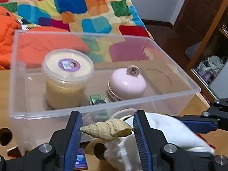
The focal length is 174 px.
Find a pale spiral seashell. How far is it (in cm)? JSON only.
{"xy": [105, 129], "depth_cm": 11.0}
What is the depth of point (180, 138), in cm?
12.6
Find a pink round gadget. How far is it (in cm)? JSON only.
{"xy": [126, 83], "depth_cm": 26.2}
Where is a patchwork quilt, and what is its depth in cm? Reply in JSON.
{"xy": [75, 5], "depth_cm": 77.1}
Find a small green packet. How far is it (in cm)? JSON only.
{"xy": [98, 99], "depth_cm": 25.3}
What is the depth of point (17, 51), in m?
0.200
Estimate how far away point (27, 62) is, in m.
0.270
